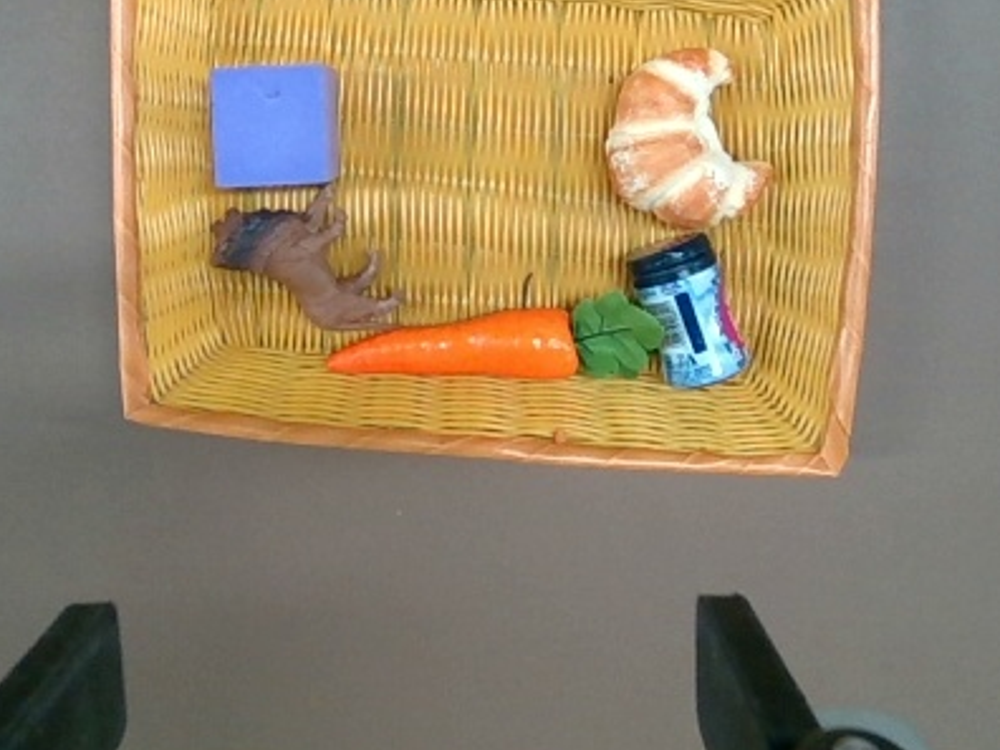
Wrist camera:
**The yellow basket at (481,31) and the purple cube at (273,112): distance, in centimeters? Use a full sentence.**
Measured in 3D, the distance from the yellow basket at (481,31) to the purple cube at (273,112) is 13.0 cm.

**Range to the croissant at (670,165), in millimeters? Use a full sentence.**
The croissant at (670,165) has a depth from the camera of 517 mm.

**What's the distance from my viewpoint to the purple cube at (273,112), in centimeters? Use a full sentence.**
The range from the camera to the purple cube at (273,112) is 50.5 cm.

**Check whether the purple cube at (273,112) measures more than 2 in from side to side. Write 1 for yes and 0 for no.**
1

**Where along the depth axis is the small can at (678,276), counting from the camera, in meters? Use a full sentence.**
From the viewpoint of this photo, the small can at (678,276) is 0.524 m away.

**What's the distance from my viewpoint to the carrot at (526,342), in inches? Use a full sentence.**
The carrot at (526,342) appears at a camera distance of 21.4 in.

